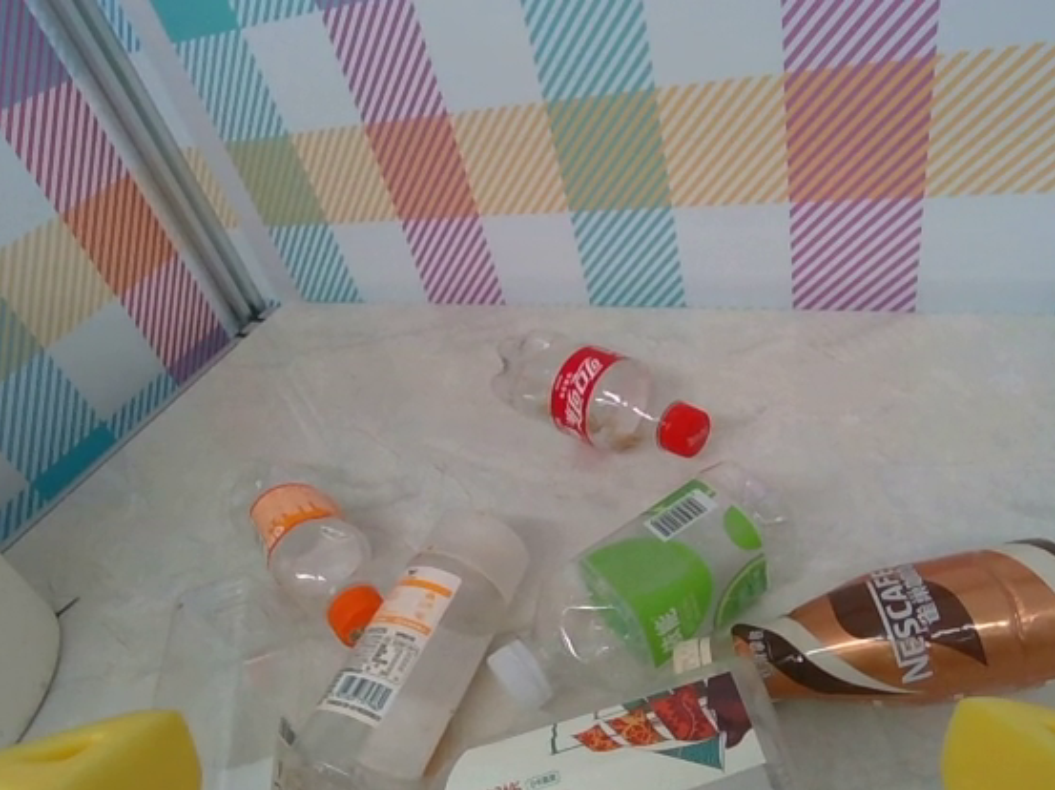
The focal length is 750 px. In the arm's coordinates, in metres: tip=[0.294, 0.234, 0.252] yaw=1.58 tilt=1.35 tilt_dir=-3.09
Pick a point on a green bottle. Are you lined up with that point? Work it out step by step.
Green bottle: pixel (668, 579)
Spot straight below the gripper: below the image
Error right in the image ≈ 0.010 m
Error up in the image ≈ 0.182 m
Image right, in the arm's axes = (cos(yaw), sin(yaw)) = (cos(1.58), sin(1.58)) = (-0.009, 1.000)
Image up, in the arm's axes = (-sin(yaw), cos(yaw)) = (-1.000, -0.009)
Move = error right × image right + error up × image up = 0.010 × (-0.009, 1.000) + 0.182 × (-1.000, -0.009) = (-0.182, 0.008) m
New position = tip + move = (0.294, 0.234) + (-0.182, 0.008) = (0.112, 0.242) m
Length of the move = √((-0.182)² + 0.008²) = 0.182 m
Lined up (within 0.02 m)? 0.182 ≥ 0.02, so no
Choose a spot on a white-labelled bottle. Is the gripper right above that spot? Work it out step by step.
White-labelled bottle: pixel (584, 781)
Spot straight below the gripper: below the image
Error right in the image ≈ -0.031 m
Error up in the image ≈ 0.086 m
Image right, in the arm's axes = (cos(yaw), sin(yaw)) = (cos(1.58), sin(1.58)) = (-0.009, 1.000)
Image up, in the arm's axes = (-sin(yaw), cos(yaw)) = (-1.000, -0.009)
Move = error right × image right + error up × image up = -0.031 × (-0.009, 1.000) + 0.086 × (-1.000, -0.009) = (-0.086, -0.032) m
New position = tip + move = (0.294, 0.234) + (-0.086, -0.032) = (0.208, 0.202) m
Length of the move = √((-0.086)² + (-0.032)²) = 0.092 m
Lined up (within 0.02 m)? 0.092 ≥ 0.02, so no
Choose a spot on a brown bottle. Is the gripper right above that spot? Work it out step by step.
Brown bottle: pixel (926, 626)
Spot straight below the gripper: below the image
Error right in the image ≈ 0.106 m
Error up in the image ≈ 0.135 m
Image right, in the arm's axes = (cos(yaw), sin(yaw)) = (cos(1.58), sin(1.58)) = (-0.009, 1.000)
Image up, in the arm's axes = (-sin(yaw), cos(yaw)) = (-1.000, -0.009)
Move = error right × image right + error up × image up = 0.106 × (-0.009, 1.000) + 0.135 × (-1.000, -0.009) = (-0.136, 0.105) m
New position = tip + move = (0.294, 0.234) + (-0.136, 0.105) = (0.158, 0.339) m
Length of the move = √((-0.136)² + 0.105²) = 0.172 m
Lined up (within 0.02 m)? 0.172 ≥ 0.02, so no
